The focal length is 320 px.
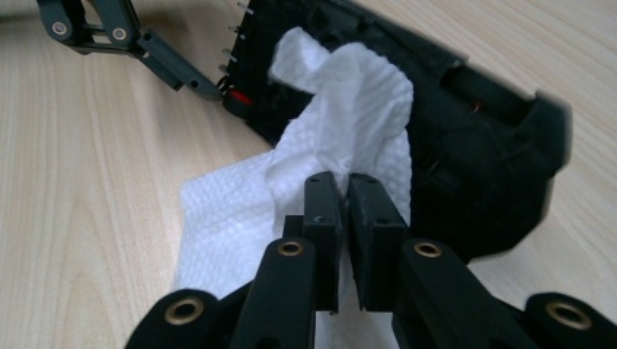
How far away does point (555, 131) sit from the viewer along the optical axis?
0.09 metres

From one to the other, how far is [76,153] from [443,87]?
186mm

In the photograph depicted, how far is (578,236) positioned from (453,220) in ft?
0.24

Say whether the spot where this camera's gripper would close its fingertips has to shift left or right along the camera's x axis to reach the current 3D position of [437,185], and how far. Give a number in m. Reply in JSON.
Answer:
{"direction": "right", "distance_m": 0.034}

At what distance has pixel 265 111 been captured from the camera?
15.2 cm

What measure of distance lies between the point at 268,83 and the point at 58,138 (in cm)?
13.1

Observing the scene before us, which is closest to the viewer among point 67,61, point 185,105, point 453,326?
point 453,326

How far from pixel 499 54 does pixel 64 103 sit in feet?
0.88

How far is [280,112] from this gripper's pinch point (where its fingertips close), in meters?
0.05

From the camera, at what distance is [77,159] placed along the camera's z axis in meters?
0.17

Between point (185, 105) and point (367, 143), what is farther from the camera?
point (185, 105)

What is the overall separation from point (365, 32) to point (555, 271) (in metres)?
0.11

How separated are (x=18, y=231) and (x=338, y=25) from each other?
171mm

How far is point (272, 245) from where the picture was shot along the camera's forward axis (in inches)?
2.73

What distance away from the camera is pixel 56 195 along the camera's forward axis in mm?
158

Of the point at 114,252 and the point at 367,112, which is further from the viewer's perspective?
the point at 114,252

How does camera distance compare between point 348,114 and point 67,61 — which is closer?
point 348,114

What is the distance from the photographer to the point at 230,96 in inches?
6.09

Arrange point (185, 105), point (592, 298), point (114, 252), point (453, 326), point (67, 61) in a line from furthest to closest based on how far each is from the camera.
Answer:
point (67, 61)
point (185, 105)
point (114, 252)
point (592, 298)
point (453, 326)

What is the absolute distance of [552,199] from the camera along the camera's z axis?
13.4cm

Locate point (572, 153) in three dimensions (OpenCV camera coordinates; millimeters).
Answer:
(123, -10, 146)

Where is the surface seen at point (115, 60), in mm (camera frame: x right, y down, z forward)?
(-133, -79, 217)

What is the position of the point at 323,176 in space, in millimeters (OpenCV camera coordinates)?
(5, 1, 94)

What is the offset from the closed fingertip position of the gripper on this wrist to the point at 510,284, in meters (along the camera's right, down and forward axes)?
(0.067, 0.035, 0.005)

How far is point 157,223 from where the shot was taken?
144mm

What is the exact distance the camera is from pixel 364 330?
110 mm

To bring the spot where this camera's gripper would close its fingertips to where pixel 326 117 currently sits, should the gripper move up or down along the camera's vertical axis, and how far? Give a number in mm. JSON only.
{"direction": "up", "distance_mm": 24}
